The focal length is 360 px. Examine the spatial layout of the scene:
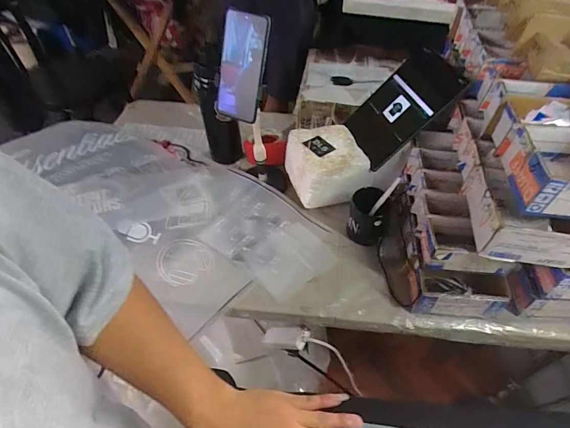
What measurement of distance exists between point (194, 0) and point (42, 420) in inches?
88.61

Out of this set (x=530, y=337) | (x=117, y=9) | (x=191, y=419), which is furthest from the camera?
(x=117, y=9)

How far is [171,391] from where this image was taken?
15.53 inches

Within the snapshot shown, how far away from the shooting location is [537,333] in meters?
0.635

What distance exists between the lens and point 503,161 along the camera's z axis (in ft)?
1.829

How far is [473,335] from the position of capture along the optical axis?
25.69 inches

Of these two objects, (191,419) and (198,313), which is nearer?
(191,419)

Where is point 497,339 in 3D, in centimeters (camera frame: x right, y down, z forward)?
(40.4, 23.9, 64.8)

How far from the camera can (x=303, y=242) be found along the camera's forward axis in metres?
0.770

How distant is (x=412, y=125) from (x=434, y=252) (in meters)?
0.317

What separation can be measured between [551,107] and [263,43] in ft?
1.587

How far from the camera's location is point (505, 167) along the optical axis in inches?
21.56

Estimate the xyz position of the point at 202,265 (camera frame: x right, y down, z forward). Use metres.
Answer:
(-0.156, 0.101, 0.733)

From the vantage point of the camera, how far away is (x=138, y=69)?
7.785 ft

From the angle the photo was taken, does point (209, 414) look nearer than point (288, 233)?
Yes

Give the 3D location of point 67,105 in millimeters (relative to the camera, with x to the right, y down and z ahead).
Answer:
(-982, -495, 1808)

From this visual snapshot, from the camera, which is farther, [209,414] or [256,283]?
[256,283]

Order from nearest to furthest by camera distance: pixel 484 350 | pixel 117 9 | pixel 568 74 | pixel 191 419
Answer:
pixel 191 419
pixel 568 74
pixel 484 350
pixel 117 9

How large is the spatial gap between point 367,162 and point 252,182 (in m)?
0.275

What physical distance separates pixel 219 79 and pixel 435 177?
0.440 metres

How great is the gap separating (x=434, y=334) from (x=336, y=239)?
270mm

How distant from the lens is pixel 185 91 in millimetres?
2370

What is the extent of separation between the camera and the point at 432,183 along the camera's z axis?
702 mm
